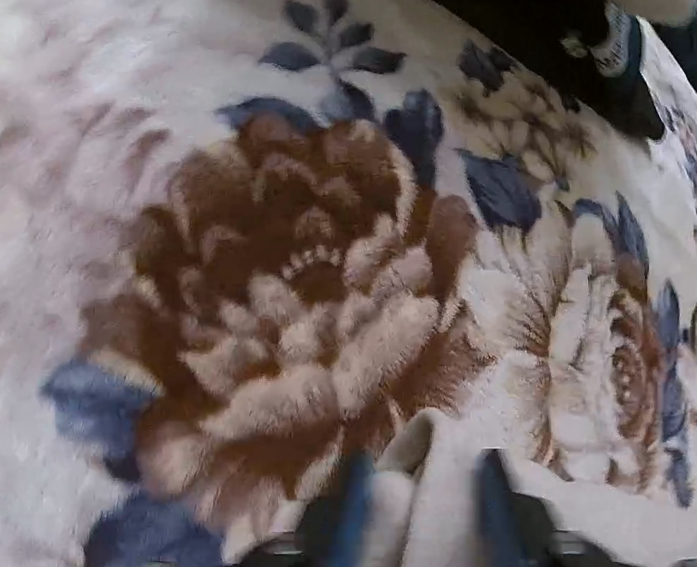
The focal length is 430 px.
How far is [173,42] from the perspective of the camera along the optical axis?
0.15 m

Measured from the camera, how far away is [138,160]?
5.18 inches

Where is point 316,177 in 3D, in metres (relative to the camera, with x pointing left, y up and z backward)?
(0.013, 0.039, -0.154)

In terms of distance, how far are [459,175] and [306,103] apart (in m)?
0.07

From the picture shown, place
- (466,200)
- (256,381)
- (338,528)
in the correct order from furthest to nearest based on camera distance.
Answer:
(466,200) → (256,381) → (338,528)

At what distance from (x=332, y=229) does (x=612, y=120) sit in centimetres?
22.9

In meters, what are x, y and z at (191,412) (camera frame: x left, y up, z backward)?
(0.048, -0.036, -0.118)

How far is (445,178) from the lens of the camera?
0.18 metres

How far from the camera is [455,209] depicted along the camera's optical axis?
174 millimetres

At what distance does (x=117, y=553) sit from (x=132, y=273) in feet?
0.28

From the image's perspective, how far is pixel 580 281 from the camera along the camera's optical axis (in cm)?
19.4

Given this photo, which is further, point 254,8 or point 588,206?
point 588,206

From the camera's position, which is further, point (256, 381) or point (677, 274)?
point (677, 274)

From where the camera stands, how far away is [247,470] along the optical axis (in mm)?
119

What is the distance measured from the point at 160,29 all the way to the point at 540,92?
0.673 feet

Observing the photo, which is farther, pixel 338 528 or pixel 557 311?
pixel 557 311

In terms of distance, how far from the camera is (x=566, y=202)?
0.669ft

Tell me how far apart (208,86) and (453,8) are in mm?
152

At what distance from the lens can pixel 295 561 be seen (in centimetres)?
7.0

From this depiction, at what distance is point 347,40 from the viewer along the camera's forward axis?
178mm

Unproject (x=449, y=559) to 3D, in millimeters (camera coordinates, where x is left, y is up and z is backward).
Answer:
(-26, -76, -99)

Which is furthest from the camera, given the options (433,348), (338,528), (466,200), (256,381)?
(466,200)

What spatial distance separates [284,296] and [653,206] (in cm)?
26.0
